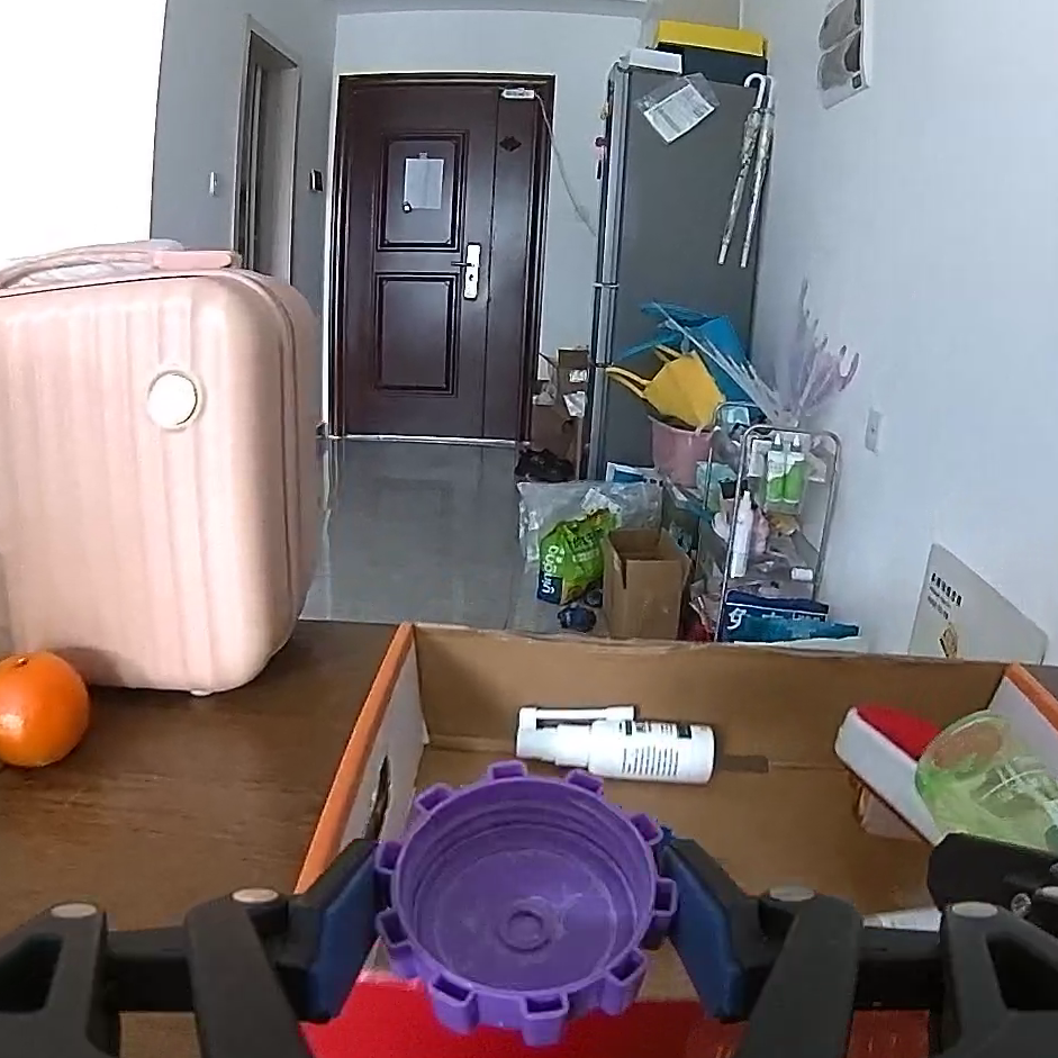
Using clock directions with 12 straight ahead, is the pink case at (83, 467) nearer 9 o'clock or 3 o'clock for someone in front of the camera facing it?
3 o'clock
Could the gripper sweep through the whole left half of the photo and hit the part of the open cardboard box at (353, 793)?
Yes
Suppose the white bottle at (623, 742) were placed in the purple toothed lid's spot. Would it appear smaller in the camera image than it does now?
No
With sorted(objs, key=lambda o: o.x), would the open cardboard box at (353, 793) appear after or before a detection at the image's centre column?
Before
